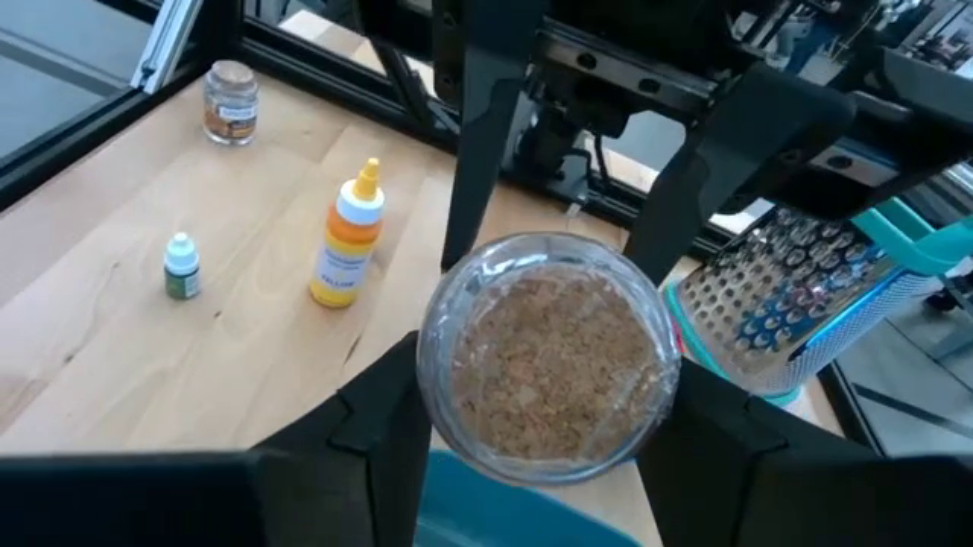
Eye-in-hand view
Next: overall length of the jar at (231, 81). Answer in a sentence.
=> Physically, the jar at (231, 81) is about 0.07 m in length.
